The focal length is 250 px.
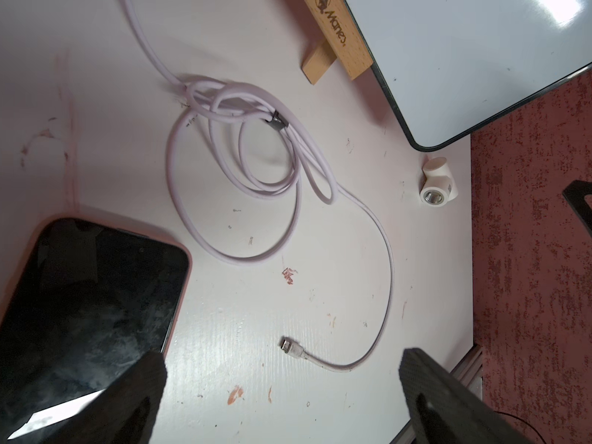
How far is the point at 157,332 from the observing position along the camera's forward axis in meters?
0.141

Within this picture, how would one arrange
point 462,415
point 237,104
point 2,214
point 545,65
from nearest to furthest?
point 462,415 < point 2,214 < point 237,104 < point 545,65

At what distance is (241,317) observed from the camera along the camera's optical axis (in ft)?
0.622

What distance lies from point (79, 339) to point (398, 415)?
1.319 feet

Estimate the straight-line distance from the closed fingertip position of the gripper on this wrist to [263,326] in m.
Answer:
0.114

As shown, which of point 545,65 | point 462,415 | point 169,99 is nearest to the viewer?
point 462,415

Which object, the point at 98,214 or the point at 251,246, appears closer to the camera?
the point at 98,214

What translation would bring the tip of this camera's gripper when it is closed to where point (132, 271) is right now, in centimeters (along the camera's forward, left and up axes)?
(3.7, 8.5, 2.5)

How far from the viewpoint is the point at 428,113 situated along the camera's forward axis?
9.74 inches

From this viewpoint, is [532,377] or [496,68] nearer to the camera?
[496,68]

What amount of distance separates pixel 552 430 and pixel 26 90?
957 millimetres

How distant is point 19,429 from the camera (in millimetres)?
104

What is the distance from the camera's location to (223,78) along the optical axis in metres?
0.180

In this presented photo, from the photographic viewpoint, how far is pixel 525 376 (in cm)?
60.2

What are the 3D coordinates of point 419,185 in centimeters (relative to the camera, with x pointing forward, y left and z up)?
(41.2, -19.6, 5.4)

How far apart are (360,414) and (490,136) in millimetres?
669

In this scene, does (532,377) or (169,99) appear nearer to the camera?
(169,99)

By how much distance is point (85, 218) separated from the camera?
12.5 centimetres

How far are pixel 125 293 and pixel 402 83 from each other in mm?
262

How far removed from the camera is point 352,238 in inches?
11.32

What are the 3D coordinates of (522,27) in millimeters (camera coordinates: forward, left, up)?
(199, -173, 139)

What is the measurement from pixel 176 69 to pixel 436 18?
19.6 centimetres

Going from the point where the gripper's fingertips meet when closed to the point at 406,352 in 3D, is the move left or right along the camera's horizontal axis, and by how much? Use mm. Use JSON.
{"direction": "right", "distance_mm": 46}

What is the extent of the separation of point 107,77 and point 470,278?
71.1 cm

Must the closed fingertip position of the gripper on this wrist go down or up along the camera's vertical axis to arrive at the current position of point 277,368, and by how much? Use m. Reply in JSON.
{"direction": "down", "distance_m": 0.067}

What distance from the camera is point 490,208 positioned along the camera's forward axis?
64.1 cm

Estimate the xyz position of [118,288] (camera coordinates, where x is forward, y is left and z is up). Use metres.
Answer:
(0.128, 0.095, -0.033)
